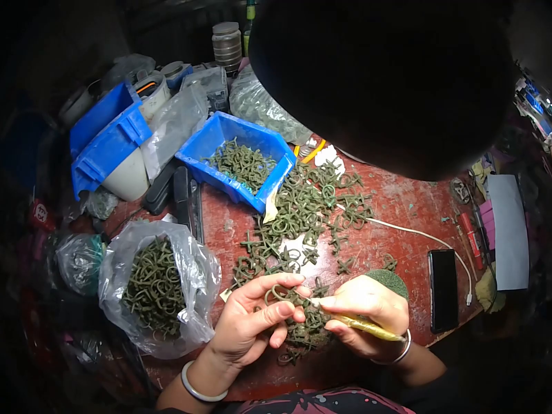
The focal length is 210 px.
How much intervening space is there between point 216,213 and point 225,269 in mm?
101

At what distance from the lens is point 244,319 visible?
0.194 meters

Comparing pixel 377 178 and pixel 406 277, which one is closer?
pixel 406 277

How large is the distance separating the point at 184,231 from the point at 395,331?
9.96 inches

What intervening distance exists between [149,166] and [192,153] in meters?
0.100

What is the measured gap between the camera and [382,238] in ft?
1.132

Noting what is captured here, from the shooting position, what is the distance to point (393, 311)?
0.152 metres

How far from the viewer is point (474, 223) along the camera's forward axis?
0.340 metres

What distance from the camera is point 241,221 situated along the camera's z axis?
0.362 meters

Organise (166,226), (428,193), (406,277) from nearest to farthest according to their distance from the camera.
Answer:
(166,226) < (406,277) < (428,193)

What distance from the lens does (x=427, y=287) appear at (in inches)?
11.83

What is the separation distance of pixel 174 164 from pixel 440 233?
0.552 m

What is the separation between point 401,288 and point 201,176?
0.402m

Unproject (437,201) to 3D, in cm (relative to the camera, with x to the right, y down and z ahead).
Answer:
(35.9, -1.7, 37.5)

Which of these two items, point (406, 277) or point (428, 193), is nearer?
point (406, 277)

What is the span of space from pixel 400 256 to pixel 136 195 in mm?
533

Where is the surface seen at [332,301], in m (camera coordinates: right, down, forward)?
(0.048, 0.083, 0.170)

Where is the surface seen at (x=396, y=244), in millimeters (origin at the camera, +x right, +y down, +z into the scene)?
(219, 69, 339)

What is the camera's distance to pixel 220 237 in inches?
13.84

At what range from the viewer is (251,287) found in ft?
0.727

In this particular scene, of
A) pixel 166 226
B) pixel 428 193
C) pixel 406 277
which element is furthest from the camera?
pixel 428 193

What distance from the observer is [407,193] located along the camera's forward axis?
0.383 metres
